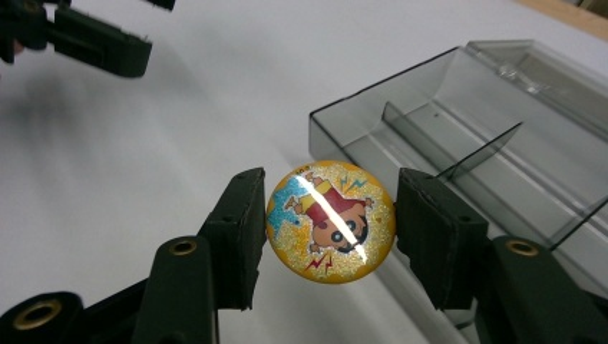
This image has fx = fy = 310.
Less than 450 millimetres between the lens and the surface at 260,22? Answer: yes
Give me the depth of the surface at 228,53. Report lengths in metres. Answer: about 0.276 metres
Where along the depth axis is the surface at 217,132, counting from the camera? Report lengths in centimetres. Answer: about 22.1 centimetres
